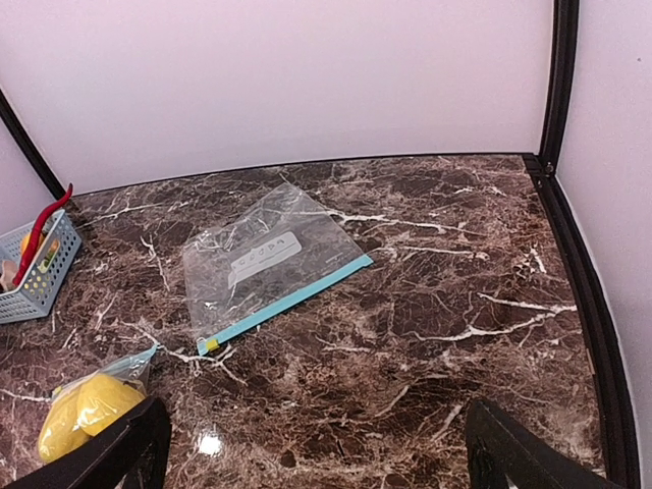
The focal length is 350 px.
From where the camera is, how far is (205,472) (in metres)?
0.278

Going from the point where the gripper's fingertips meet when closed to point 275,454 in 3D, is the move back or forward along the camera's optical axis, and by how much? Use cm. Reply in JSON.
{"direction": "forward", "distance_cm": 18.8}

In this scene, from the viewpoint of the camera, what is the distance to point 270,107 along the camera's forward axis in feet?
1.843

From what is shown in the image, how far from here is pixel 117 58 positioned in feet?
1.702

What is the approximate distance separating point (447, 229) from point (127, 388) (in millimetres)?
415

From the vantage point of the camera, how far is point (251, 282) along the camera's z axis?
420 mm

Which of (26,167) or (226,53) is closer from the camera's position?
(226,53)

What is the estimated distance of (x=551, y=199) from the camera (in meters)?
0.443

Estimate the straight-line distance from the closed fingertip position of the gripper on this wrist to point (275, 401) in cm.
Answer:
25.1

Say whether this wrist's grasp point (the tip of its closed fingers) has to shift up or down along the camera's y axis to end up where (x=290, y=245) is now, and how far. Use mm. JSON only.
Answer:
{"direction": "up", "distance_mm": 52}

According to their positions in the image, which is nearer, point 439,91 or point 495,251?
point 495,251

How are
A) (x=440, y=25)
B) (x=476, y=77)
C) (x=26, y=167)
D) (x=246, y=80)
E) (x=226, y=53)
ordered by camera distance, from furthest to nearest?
(x=26, y=167), (x=246, y=80), (x=226, y=53), (x=476, y=77), (x=440, y=25)

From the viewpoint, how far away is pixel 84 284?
0.516 meters

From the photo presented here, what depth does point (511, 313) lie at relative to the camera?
0.324m

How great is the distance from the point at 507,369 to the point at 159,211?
0.605 meters

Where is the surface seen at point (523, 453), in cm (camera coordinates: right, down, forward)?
(4.7, 4.8, 6.0)

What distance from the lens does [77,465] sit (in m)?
0.053

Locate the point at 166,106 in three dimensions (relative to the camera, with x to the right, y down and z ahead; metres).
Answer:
(-0.285, -0.264, 0.587)

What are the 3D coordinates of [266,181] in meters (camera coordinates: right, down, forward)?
(-0.086, -0.109, 0.589)

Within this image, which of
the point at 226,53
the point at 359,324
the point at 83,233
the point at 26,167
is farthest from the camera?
the point at 26,167

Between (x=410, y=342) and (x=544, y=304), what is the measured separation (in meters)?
0.157

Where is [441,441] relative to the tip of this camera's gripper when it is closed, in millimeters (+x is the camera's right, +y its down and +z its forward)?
(108, 118, 164)

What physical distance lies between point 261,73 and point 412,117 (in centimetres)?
25.6

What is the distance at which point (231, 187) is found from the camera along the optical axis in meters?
0.601

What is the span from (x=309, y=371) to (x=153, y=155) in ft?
1.915

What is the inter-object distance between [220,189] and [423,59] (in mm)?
405

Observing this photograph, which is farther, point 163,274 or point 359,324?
point 163,274
